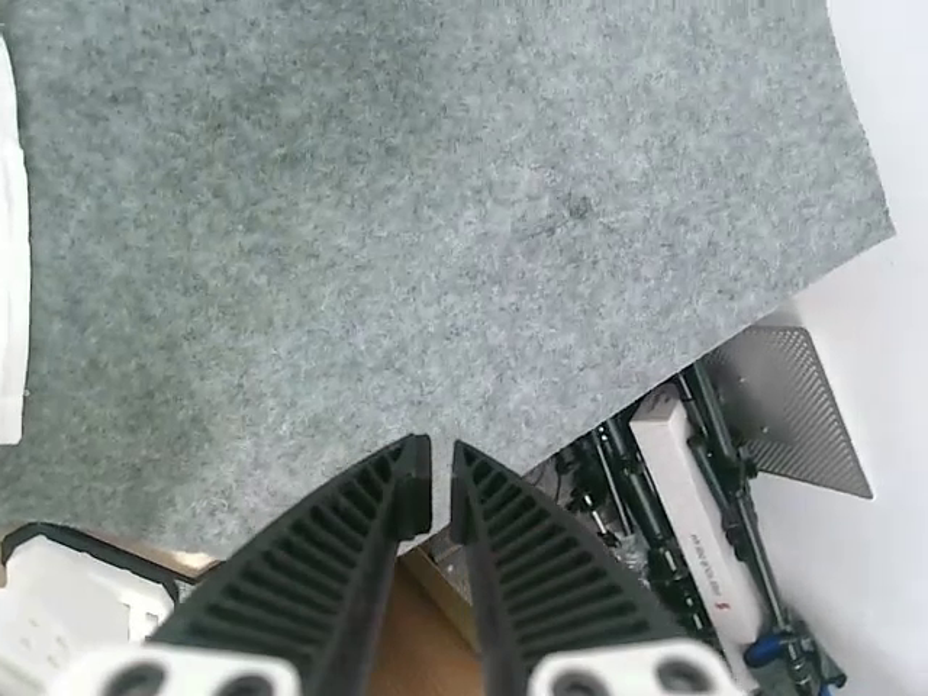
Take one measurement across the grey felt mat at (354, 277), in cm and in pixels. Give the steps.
Actual span ~ 39.2 cm
Edges: (34, 277), (817, 277)
Span in pixels = 817 - 34 = 783 px
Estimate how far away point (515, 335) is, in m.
0.312
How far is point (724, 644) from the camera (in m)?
1.247
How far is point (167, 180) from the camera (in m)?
0.246
